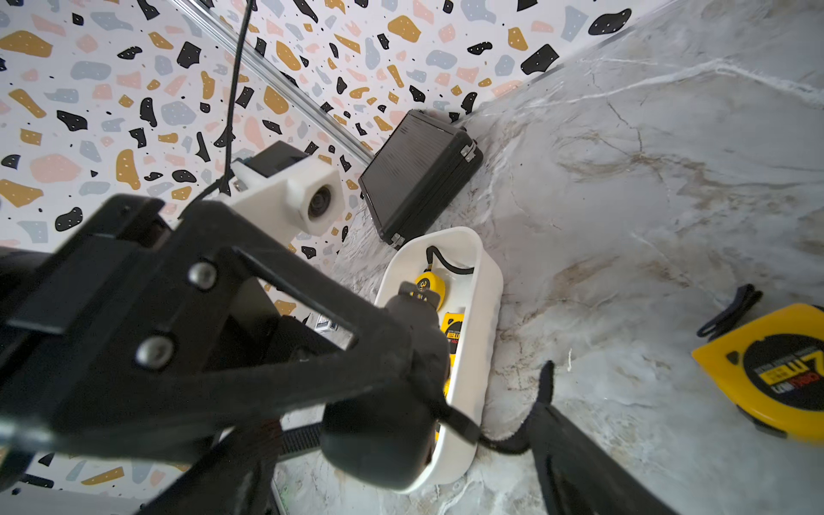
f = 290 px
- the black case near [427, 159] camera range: 470 mm
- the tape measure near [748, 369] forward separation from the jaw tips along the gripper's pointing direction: 51 mm
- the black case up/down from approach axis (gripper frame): 8 mm up
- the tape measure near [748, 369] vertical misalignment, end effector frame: 31 mm down
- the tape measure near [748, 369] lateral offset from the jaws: 181 mm right
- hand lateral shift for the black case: 31 mm right
